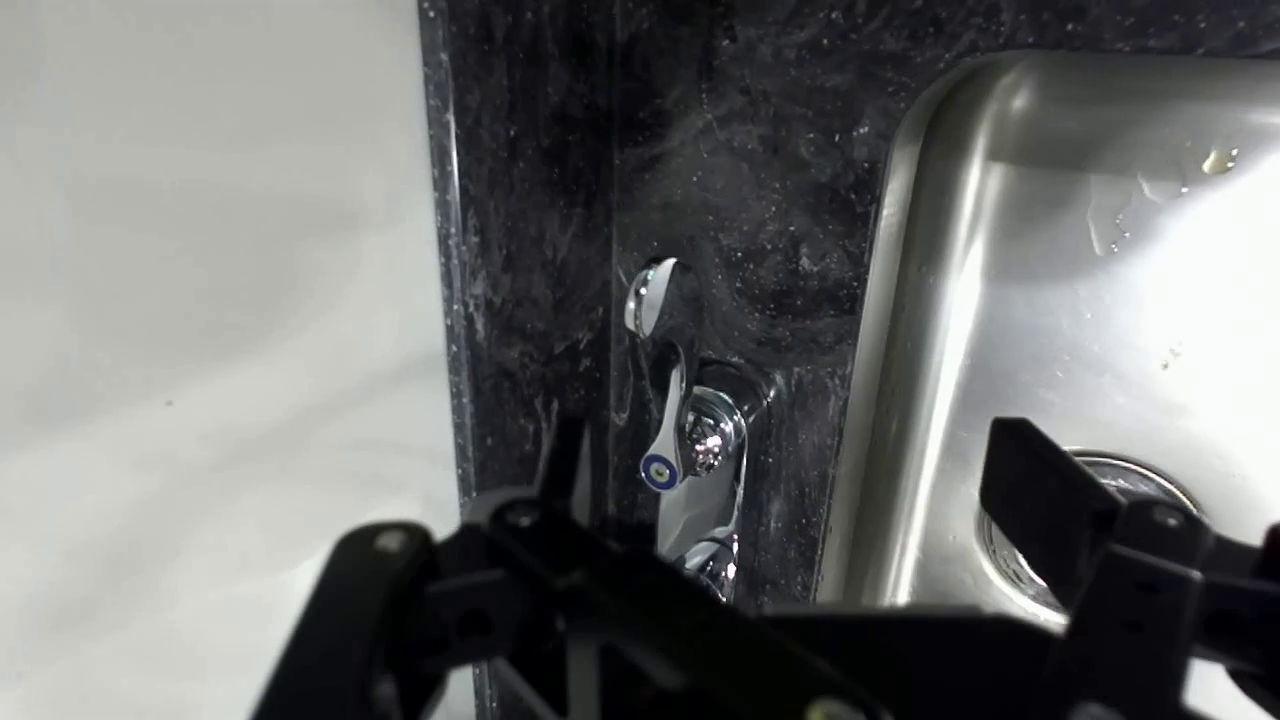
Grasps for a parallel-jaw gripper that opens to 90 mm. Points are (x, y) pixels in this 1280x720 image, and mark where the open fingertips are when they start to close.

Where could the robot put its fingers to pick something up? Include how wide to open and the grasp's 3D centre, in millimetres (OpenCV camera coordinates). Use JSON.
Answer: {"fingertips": [[646, 399], [759, 447]], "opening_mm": 55, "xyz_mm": [24, 26, 318]}

